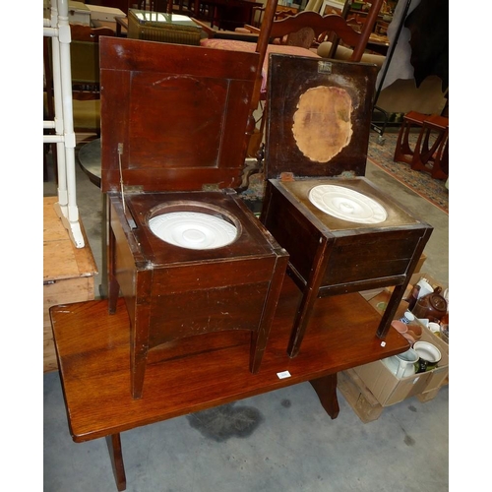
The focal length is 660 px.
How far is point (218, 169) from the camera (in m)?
2.10
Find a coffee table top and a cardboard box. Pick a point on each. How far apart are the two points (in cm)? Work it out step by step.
Coffee table top: pixel (201, 362), depth ~ 212.7 cm
Cardboard box: pixel (407, 385), depth ~ 249.0 cm
Difference in the image plane ~ 76.8 cm
Depth difference = 249.0 - 212.7 = 36.3 cm
Straight-line distance = sqrt(difference in the image plane**2 + depth difference**2) = sqrt(76.8**2 + 36.3**2) = 84.9 cm
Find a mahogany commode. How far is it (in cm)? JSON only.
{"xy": [189, 182], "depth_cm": 207.2}
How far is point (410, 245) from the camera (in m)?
2.10
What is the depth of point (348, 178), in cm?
234.7
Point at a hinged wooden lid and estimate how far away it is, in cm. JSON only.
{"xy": [172, 114], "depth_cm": 197.8}
